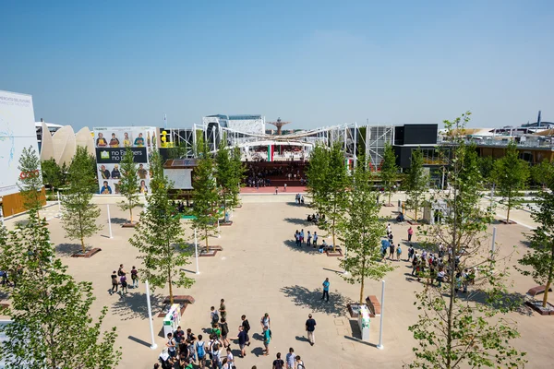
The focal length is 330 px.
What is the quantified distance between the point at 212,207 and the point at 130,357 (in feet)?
39.4

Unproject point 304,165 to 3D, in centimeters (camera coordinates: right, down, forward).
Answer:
(459, -319, 5581)

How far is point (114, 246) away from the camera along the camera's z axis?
2317cm

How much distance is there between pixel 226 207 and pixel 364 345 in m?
18.7

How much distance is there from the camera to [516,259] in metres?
20.0

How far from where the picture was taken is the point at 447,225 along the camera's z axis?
834cm

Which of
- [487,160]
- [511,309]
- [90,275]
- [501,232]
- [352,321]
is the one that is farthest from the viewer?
[487,160]

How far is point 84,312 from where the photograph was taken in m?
6.76

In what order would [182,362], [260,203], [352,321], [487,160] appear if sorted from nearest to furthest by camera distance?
1. [182,362]
2. [352,321]
3. [260,203]
4. [487,160]

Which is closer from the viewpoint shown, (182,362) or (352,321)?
(182,362)

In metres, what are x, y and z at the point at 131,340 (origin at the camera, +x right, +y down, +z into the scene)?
(-5.40, 5.81, 12.30)

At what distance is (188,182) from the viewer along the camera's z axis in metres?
31.0

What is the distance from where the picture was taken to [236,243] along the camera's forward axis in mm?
23594

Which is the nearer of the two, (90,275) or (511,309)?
(511,309)

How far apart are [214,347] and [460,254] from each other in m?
7.73

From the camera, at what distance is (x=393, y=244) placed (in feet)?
71.9

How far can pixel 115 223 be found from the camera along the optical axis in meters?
29.4

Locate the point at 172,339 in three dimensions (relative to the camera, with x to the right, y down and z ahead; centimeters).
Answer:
(-364, 537, 1151)

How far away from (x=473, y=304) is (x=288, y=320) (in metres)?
8.26

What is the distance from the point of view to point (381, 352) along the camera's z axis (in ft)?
38.2

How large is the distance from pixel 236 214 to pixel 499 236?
72.2 feet

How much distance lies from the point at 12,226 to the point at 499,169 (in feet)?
145
